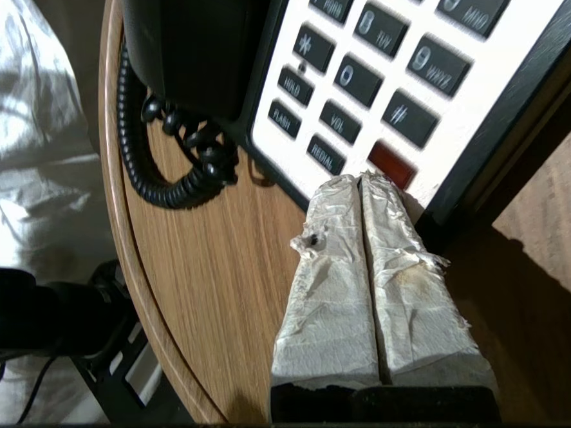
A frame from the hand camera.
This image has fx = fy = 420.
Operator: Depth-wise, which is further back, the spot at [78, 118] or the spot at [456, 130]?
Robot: The spot at [78, 118].
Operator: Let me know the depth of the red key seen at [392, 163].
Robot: Roughly 11.5 cm.
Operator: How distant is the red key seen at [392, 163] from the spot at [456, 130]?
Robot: Roughly 2.1 cm.
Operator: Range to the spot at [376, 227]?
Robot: Roughly 9.8 cm.
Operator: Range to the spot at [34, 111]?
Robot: Roughly 44.6 cm.
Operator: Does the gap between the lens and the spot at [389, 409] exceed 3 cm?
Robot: Yes.
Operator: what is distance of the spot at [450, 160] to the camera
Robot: Roughly 10.2 cm.
